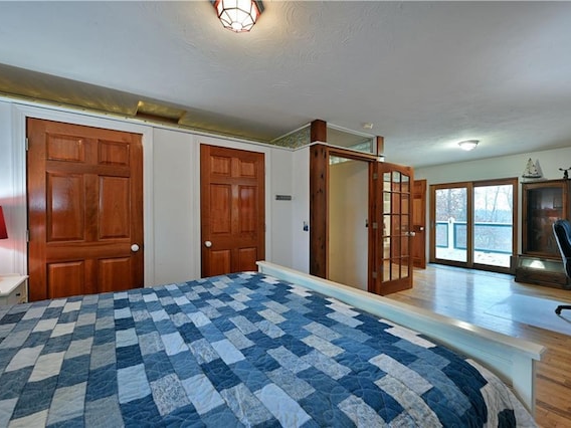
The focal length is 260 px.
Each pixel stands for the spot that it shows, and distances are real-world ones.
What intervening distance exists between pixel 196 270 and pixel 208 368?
2.25m

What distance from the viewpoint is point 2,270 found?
226 cm

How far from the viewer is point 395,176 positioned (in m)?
4.15

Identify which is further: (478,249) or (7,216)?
(478,249)

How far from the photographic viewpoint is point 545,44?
1709 mm

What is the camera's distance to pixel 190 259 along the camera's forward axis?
9.89ft

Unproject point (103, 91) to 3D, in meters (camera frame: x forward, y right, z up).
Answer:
(2.66, -1.76, 1.18)

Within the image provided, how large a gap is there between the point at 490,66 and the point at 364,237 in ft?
8.34

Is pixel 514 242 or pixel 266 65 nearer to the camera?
pixel 266 65

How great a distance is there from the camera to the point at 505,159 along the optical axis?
5.01 m

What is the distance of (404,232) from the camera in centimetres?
435

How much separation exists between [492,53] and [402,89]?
71 cm

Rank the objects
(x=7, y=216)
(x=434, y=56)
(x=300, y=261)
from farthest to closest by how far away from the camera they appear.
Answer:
1. (x=300, y=261)
2. (x=7, y=216)
3. (x=434, y=56)

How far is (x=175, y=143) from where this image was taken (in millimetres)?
2951

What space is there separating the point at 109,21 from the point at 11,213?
5.76ft

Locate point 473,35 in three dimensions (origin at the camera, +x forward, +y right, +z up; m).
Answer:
(1.65, 1.22, 1.16)

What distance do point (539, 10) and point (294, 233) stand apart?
3.00m

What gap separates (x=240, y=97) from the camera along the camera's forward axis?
2.69 meters

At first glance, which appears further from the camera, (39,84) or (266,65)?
(39,84)

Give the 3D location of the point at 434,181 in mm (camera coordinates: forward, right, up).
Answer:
(6103, 3562, 778)

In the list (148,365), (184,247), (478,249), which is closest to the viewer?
(148,365)

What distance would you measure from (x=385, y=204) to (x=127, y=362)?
3.81 meters

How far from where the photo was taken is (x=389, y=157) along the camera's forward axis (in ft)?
17.6
